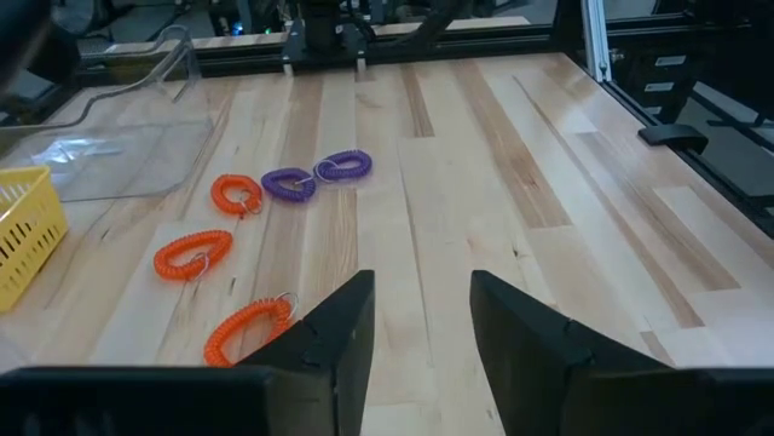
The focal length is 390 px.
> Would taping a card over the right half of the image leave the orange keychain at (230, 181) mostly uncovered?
Yes
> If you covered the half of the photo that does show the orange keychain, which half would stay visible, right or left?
Right
